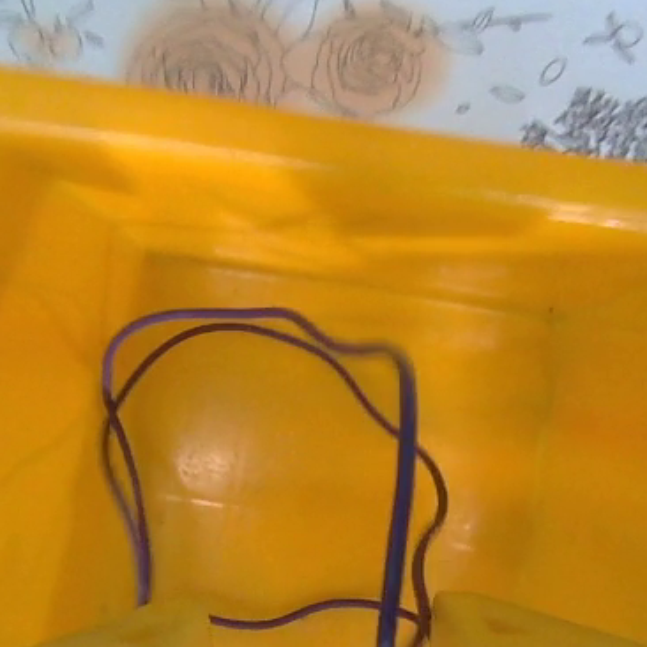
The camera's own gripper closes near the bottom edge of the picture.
Tell the distance of the fingers tips to the yellow plastic bin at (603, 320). Report lengths in cm. Just the number. Answer: 8.2
